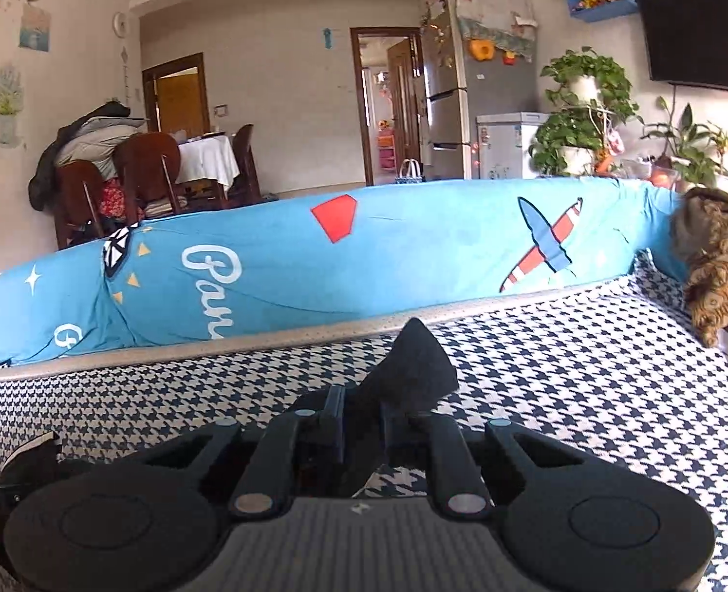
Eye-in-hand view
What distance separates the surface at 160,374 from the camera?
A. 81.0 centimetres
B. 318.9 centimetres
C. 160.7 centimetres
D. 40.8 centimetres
D
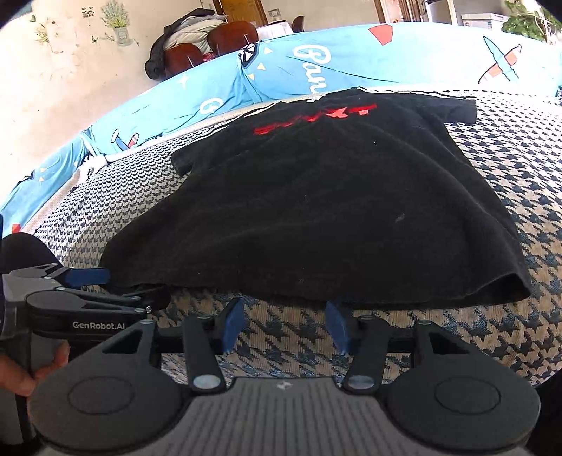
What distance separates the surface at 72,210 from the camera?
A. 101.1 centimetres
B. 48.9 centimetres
B
